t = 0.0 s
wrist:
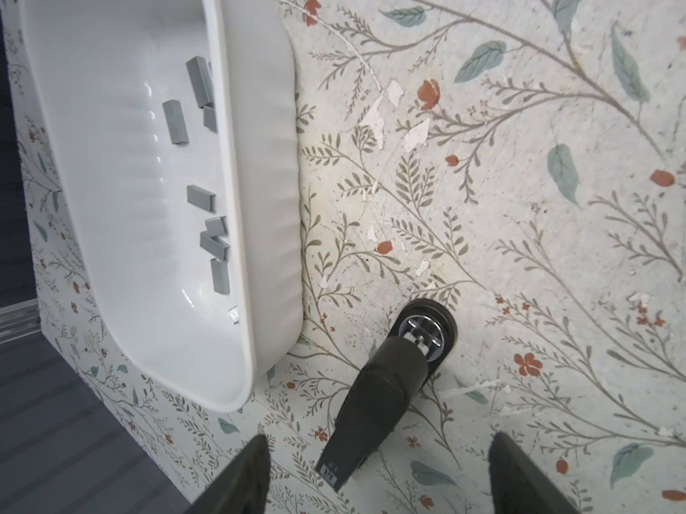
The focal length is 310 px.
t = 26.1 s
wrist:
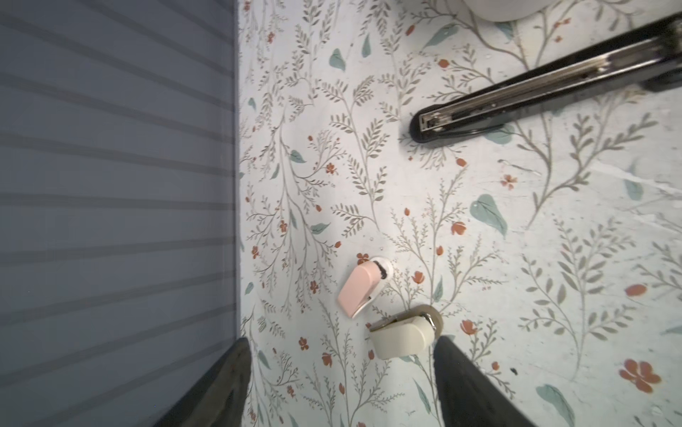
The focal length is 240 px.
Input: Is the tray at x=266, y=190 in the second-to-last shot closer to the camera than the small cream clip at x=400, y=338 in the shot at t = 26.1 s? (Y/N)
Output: Y.
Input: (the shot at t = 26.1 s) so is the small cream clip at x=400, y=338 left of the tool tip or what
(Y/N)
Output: N.
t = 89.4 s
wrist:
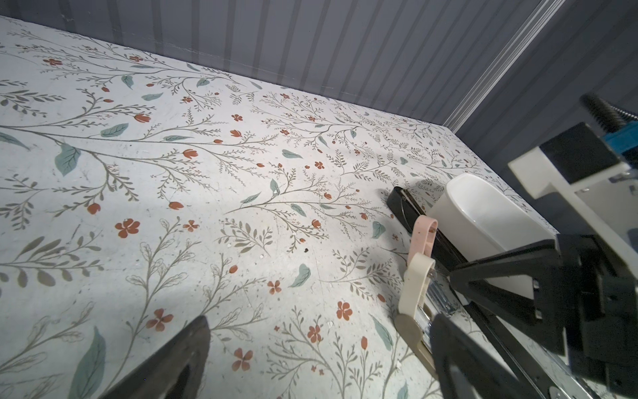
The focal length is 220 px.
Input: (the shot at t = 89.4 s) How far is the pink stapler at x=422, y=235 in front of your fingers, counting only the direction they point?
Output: About 130 millimetres.
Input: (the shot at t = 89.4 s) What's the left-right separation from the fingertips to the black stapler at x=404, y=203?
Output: Right by 126 millimetres.
